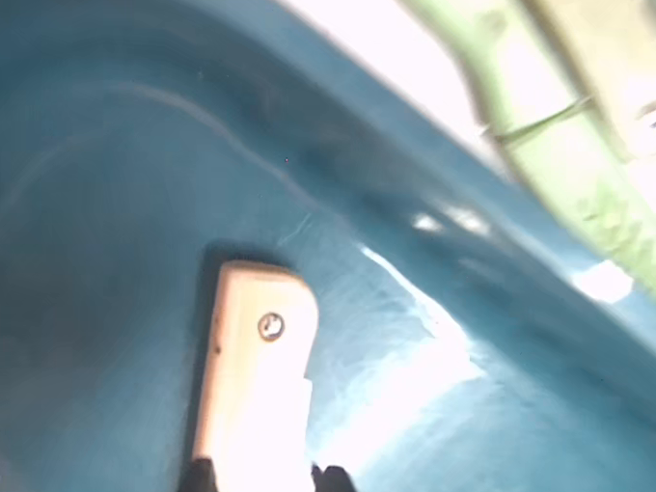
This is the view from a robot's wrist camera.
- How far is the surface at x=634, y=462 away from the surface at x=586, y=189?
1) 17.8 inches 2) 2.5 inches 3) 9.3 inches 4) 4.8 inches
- 2
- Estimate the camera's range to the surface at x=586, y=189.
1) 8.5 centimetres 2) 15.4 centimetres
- 2
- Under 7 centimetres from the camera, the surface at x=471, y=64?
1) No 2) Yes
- 1
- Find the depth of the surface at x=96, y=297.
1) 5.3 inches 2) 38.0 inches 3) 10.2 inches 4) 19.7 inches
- 1
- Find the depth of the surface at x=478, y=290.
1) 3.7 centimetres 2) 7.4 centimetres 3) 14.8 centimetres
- 3
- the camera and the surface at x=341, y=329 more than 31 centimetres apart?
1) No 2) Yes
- 1
